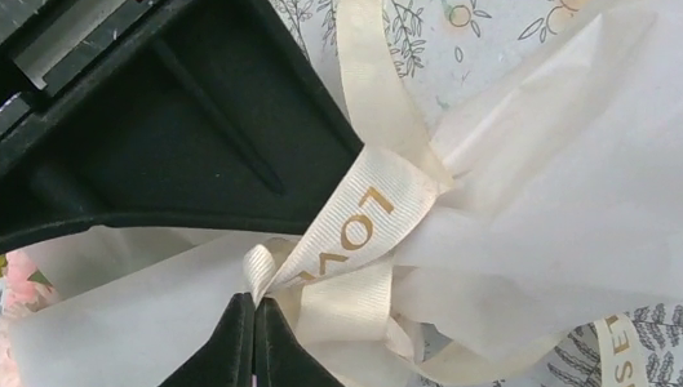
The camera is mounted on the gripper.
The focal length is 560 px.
> In three-dimensional space, how far apart are point (620, 254) and point (402, 339)? Tell me briefly.
The distance is about 89 mm.
> At what distance from the camera does point (646, 182) appear? Tell me briefly.
About 113 mm from the camera.
> So how far away from us is point (620, 254) in this picture? Tell me briefly.
Approximately 110 mm.
